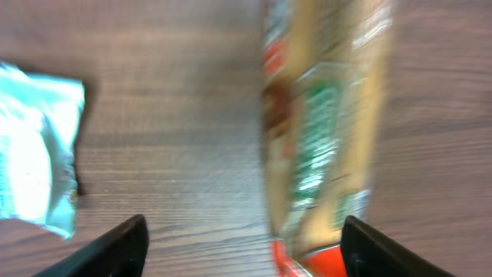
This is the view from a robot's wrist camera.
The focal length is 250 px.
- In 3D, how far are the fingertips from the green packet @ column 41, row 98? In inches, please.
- 5.9 inches
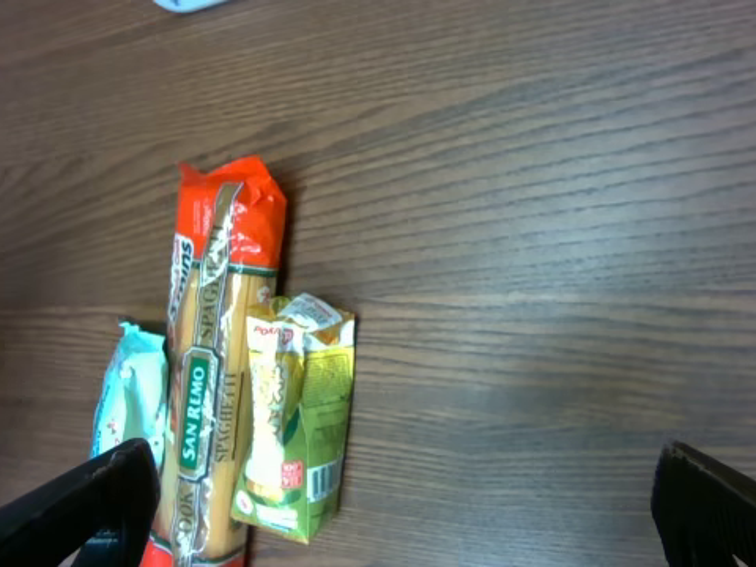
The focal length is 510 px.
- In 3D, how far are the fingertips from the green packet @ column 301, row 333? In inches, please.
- 7.9 inches
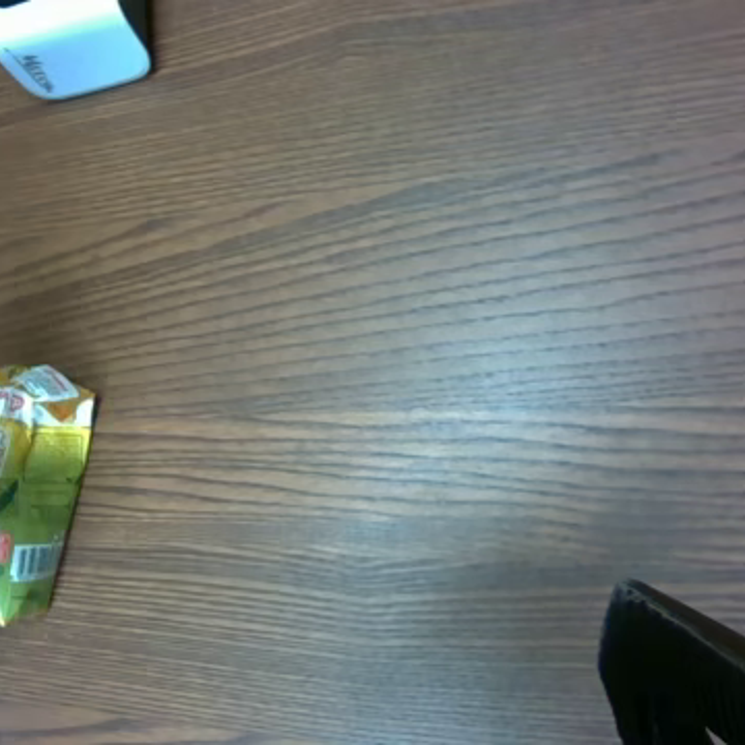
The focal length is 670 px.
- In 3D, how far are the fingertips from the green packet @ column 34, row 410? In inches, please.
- 11.9 inches
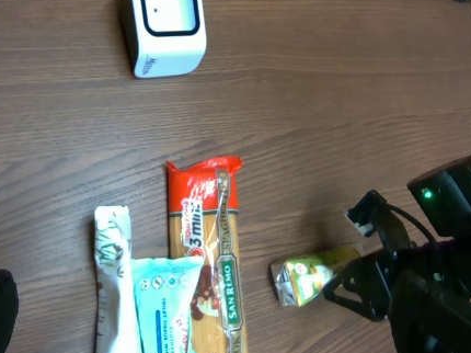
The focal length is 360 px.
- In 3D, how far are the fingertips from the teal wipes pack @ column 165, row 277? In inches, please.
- 11.6 inches
